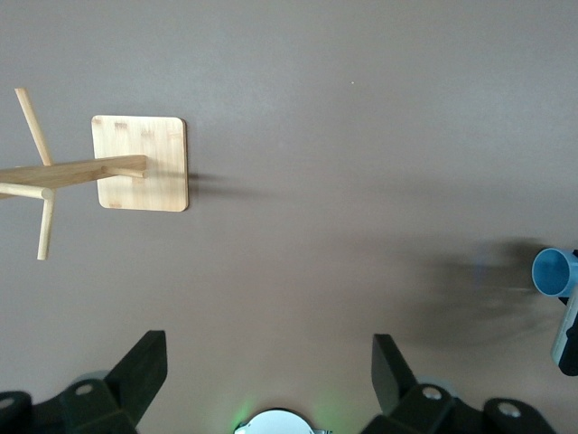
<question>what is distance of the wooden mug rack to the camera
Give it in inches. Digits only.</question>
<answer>22.2</answer>
